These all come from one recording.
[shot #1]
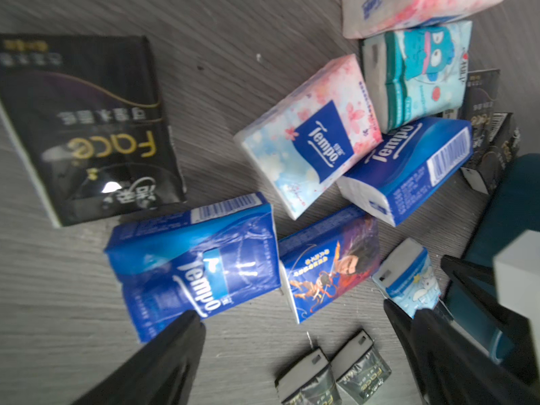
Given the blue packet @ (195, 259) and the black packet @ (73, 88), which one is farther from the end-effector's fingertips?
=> The black packet
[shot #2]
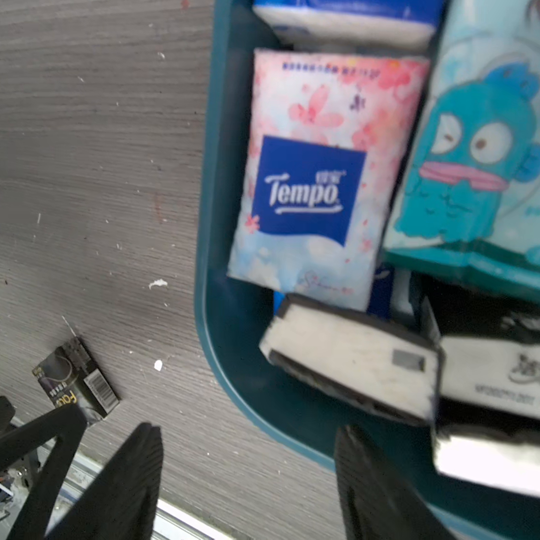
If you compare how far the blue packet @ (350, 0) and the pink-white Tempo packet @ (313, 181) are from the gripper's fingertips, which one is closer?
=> The pink-white Tempo packet
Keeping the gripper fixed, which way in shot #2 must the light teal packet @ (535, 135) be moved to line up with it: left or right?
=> Left
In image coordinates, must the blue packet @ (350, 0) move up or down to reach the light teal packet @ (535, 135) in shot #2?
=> Down
